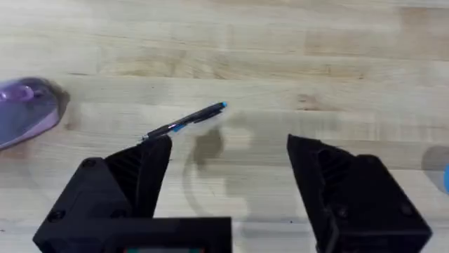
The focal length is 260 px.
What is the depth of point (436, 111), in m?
0.425
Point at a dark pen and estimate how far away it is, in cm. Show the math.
Position in the image: (212, 109)
Endpoints: (142, 140), (227, 104)
Span in the image = √((227 − 142)² + (140 − 104)²) = 92 px
Actual span ≈ 14.5 cm
Distance from the camera = focal length × actual span ÷ span in the image = 260 × 14.5 ÷ 92 = 41.0 cm
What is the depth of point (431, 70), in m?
0.429
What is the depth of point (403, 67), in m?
0.427
